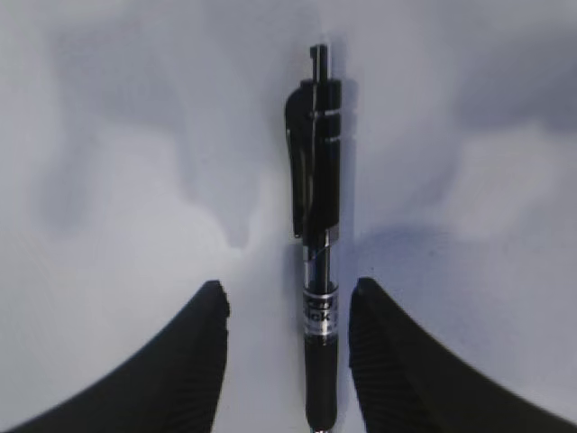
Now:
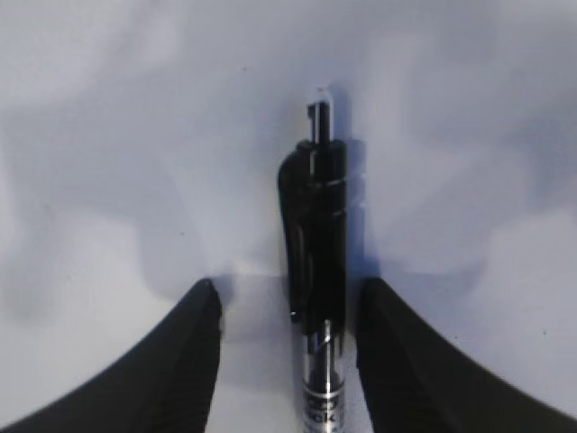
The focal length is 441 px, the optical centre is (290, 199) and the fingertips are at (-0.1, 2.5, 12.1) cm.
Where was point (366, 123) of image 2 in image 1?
[358, 65]
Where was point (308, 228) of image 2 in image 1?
[309, 152]
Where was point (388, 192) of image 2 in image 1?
[375, 126]
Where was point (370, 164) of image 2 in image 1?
[361, 102]
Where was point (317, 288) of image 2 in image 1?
[316, 204]
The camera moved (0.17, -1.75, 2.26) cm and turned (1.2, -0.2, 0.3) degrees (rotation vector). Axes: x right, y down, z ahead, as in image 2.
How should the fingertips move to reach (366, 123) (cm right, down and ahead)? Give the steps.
Same point in image 1: (358, 65)
Lens distortion: small
With the camera's turn undone = (358, 65) rotated by (-1.2, 0.2, -0.3) degrees = (358, 75)
Disparity in y = 75 - 123 = -48 px
Pixels from centre = 75 - 199 = -124 px
Depth = (focal length * move down - pixels from centre * move ahead) / disparity = (441 * (-1.75) - (-124) * 2.26) / (-48) = (-771.75 - (-280.24)) / (-48) = -491.51 / (-48) = 10.2 cm
Right of the camera = (x - centre x) * depth / focal length = (366 - 290) * 10.2 / 441 = 1.8 cm
Down from the camera = (y - centre y) * depth / focal length = (123 - 199) * 10.2 / 441 = -1.8 cm
From the fingertips = (right, down, depth) - fingertips = (1.8, -1.8, 10.2) - (-0.1, 2.5, 12.1) = (1.9, -4.3, -1.9) cm
Between the fingers? no
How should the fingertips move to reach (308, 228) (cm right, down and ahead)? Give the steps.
Same point in image 1: (309, 152)
Lens distortion: small
With the camera's turn undone = (309, 152) rotated by (-1.2, 0.2, -0.3) degrees = (310, 161)
Disparity in y = 161 - 228 = -67 px
Pixels from centre = 161 - 199 = -38 px
Depth = (focal length * move down - pixels from centre * move ahead) / disparity = (441 * (-1.75) - (-38) * 2.26) / (-67) = (-771.75 - (-85.88)) / (-67) = -685.87 / (-67) = 10.2 cm
Right of the camera = (x - centre x) * depth / focal length = (308 - 290) * 10.2 / 441 = 0.4 cm
Down from the camera = (y - centre y) * depth / focal length = (228 - 199) * 10.2 / 441 = 0.7 cm
From the fingertips = (right, down, depth) - fingertips = (0.4, 0.7, 10.2) - (-0.1, 2.5, 12.1) = (0.5, -1.8, -1.9) cm
Between the fingers? no
